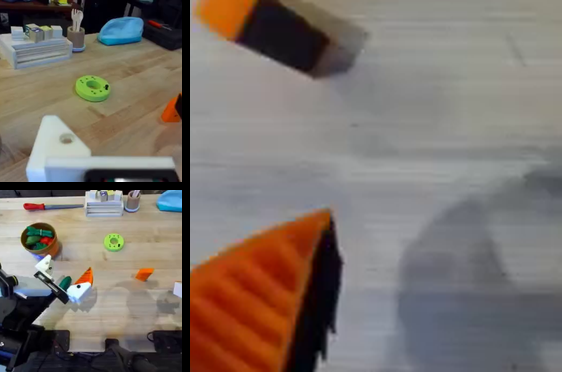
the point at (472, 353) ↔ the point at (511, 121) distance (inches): 3.9
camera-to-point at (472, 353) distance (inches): 12.9
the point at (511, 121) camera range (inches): 12.8
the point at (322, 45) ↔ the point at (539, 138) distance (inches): 3.8
